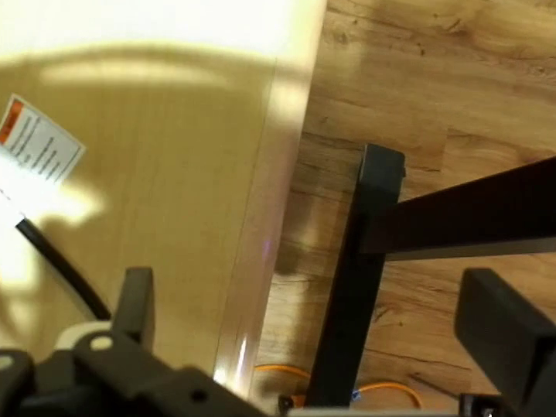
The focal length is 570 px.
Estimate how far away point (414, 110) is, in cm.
116.0
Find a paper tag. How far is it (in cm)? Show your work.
Position in the image: (33, 152)
Edge pixels: (2, 186), (50, 121)
Span in the image = sqrt((50 - 2)^2 + (186 - 121)^2) = 81 px
True span ≈ 4.6 cm
Distance = focal length * true span / span in the image = 570 * 4.6 / 81 = 32.4 cm
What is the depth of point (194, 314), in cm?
32.3
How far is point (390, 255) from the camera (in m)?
0.903
